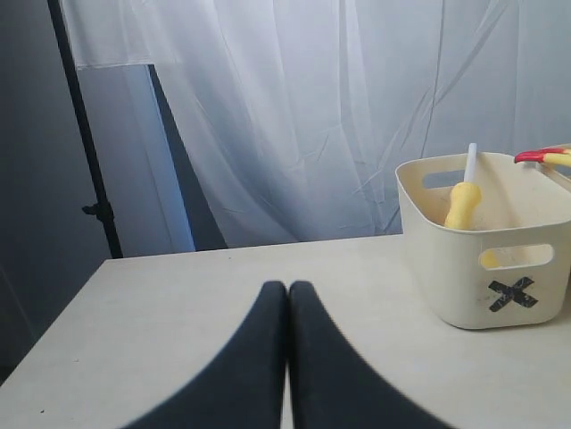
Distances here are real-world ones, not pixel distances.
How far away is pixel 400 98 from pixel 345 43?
0.462 ft

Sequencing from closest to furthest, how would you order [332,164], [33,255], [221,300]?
[221,300] < [332,164] < [33,255]

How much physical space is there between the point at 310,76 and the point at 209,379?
0.78 metres

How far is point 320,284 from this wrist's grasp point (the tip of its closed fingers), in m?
0.55

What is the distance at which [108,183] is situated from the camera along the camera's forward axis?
1.00 m

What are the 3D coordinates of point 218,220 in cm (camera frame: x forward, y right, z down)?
(104.6, -15.8, 6.2)

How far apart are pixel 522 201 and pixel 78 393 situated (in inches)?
24.82

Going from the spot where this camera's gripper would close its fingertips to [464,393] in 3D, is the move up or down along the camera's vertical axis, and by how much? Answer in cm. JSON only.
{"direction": "down", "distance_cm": 17.2}

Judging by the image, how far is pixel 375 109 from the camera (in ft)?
2.68

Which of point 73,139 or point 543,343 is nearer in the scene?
point 543,343

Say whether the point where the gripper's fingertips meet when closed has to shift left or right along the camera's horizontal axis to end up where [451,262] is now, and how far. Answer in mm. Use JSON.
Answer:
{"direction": "right", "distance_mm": 187}

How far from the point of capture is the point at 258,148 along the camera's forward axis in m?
0.89

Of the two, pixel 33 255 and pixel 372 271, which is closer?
pixel 372 271

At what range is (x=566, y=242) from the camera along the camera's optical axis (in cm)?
47.7

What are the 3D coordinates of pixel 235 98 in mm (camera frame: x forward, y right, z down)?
(848, -93, -184)

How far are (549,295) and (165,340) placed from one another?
1.559 ft

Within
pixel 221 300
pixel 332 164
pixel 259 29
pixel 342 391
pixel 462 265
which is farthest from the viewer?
pixel 332 164

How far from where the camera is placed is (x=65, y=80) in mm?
901

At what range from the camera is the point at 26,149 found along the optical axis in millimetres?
994

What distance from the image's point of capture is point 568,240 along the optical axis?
1.562 feet

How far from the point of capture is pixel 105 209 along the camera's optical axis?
89.2cm

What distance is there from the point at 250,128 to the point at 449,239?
0.49 metres

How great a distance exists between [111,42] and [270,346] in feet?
3.00

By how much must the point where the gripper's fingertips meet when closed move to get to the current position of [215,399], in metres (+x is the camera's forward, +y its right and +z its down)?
(-0.055, -0.012, -0.002)

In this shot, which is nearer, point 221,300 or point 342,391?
point 342,391

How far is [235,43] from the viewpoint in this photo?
0.80 meters

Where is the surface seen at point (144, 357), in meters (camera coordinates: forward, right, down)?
(0.566, -0.178, 0.209)
